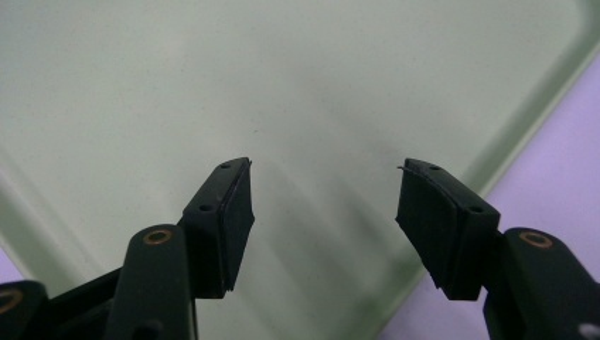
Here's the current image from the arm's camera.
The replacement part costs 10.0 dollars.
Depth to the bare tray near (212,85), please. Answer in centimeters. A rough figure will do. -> Approx. 14 centimetres.
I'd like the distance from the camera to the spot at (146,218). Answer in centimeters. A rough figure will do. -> Approx. 13 centimetres.
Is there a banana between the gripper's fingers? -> No, there is no banana between the gripper's fingers.
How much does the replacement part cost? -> The replacement part costs 10.0 dollars.
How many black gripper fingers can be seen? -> Two fingers.
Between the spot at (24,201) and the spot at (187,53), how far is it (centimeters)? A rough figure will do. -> Approx. 10 centimetres.
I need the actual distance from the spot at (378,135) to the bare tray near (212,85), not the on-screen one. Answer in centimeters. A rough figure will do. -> Approx. 8 centimetres.
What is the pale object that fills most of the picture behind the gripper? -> It is a pale grey-green tray.
